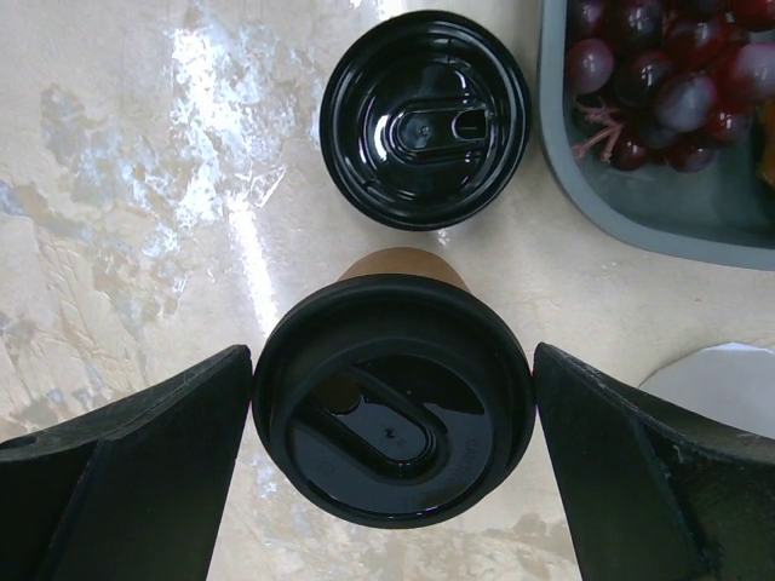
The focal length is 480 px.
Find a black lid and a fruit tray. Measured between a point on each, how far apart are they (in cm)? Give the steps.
Black lid: pixel (426, 108), depth ≈ 21.4 cm
Fruit tray: pixel (711, 214), depth ≈ 23.8 cm
Difference across the image ≈ 15.2 cm
Depth difference = 23.8 - 21.4 = 2.4 cm
Total distance = sqrt(difference across the image^2 + depth difference^2) = sqrt(15.2^2 + 2.4^2) = 15.4 cm
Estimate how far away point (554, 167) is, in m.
0.18
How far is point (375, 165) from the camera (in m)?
0.21
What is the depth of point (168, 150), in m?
0.24
